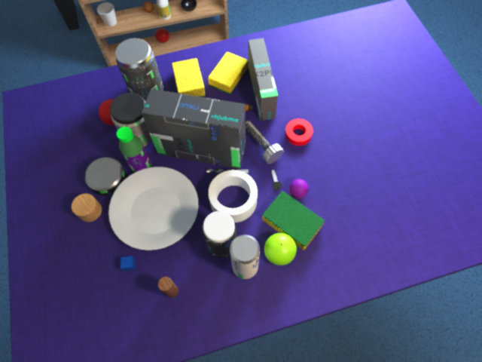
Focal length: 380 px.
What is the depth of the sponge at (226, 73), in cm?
102.3
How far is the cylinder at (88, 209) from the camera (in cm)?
78.5
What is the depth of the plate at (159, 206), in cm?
80.6
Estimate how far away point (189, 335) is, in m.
0.74
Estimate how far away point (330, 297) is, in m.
0.77
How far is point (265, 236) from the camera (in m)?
0.83
